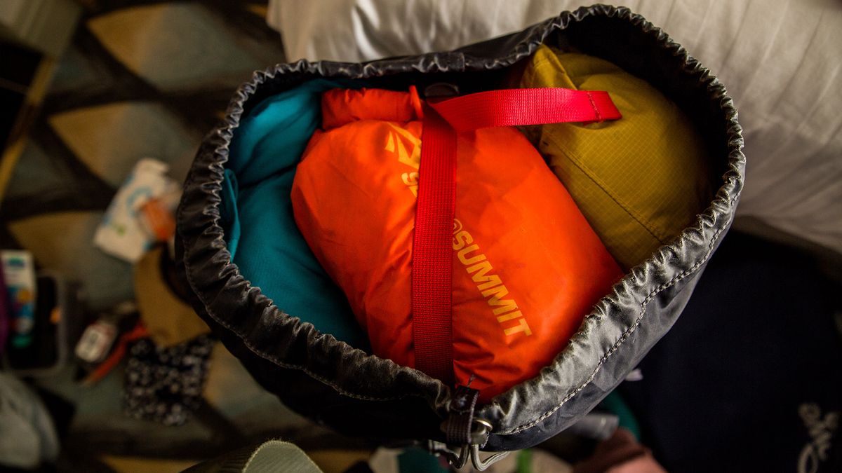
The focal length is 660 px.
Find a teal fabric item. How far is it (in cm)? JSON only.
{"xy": [273, 211], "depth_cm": 45.1}
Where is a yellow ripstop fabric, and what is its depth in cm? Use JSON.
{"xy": [623, 156], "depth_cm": 41.9}
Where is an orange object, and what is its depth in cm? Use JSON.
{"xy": [492, 238], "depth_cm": 39.7}
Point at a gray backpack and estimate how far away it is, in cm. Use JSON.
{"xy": [404, 389], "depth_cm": 37.0}
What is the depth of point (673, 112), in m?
0.436
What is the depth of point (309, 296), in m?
0.437
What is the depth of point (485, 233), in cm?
39.9
